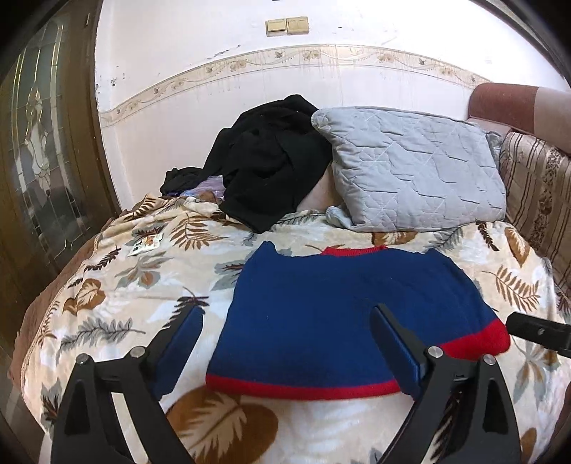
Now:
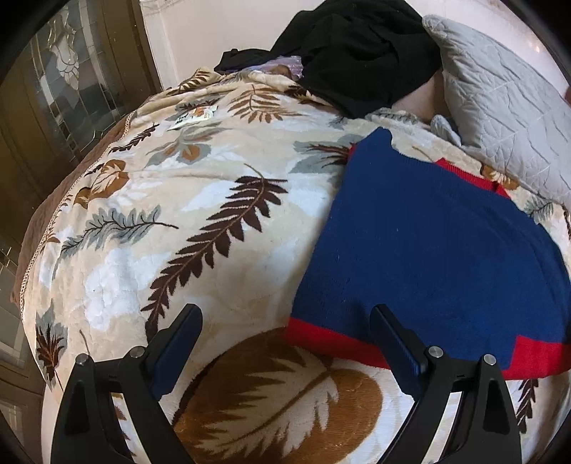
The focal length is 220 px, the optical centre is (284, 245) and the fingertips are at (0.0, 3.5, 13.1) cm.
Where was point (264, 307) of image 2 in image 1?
[197, 374]
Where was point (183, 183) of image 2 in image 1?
[145, 303]
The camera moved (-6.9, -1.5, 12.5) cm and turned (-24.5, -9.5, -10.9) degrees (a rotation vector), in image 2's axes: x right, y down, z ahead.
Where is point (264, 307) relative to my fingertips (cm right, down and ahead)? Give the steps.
Same point in image 1: (197, 374)
Lens distortion: too large to triangulate
Depth by eye ≈ 15.9 cm
Right of the camera = (x - centre x) · depth / focal length = (264 - 284) · 15.9 / 220 = -1.4 cm
Down from the camera = (y - centre y) · depth / focal length = (307 - 245) · 15.9 / 220 = 4.5 cm
From the fingertips = (right, down, depth) - fingertips = (-1.4, 4.5, 15.9) - (0.0, 3.5, 13.1) = (-1.4, 1.0, 2.8) cm
Between the fingers? no
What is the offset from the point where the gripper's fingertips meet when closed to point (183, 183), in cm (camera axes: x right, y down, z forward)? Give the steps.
Same point in image 1: (145, 303)
Lens distortion: too large to triangulate
Depth by eye ≈ 24.8 cm
Right of the camera ≈ -12.7 cm
Down from the camera ≈ -7.8 cm
From the fingertips = (right, down, depth) - fingertips = (-12.7, -7.8, 24.8) - (0.0, 3.5, 13.1) = (-12.7, -11.3, 11.7) cm
Between the fingers? no
